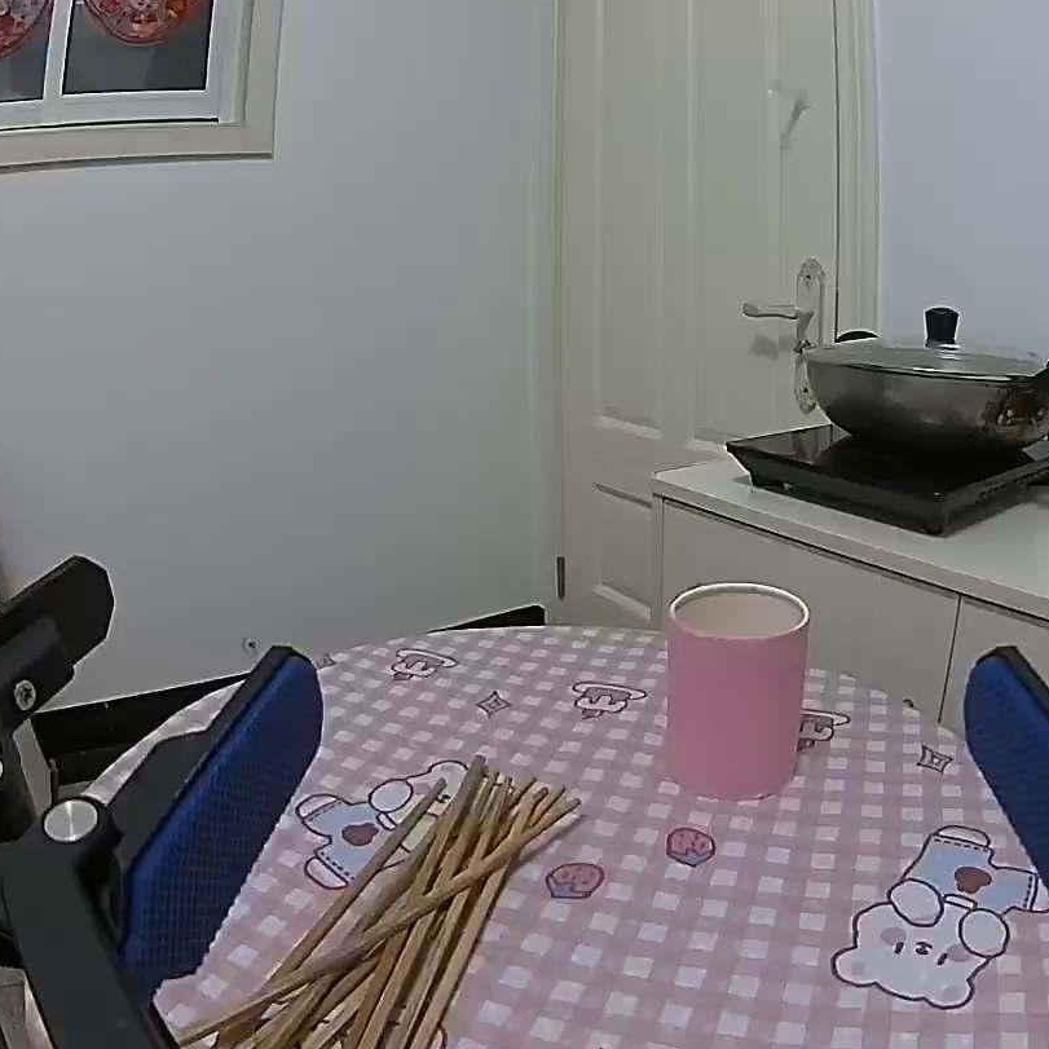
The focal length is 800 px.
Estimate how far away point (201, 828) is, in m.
0.071
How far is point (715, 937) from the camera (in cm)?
31.5
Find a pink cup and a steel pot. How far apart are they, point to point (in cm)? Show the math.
Pink cup: at (734, 642), depth: about 40.5 cm
Steel pot: at (913, 402), depth: about 76.0 cm
Offset across the image: about 25.9 cm
Depth offset = 76.0 - 40.5 = 35.5 cm
Straight-line distance = sqrt(offset across the image^2 + depth offset^2) = sqrt(25.9^2 + 35.5^2) = 43.9 cm
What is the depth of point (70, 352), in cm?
132.7
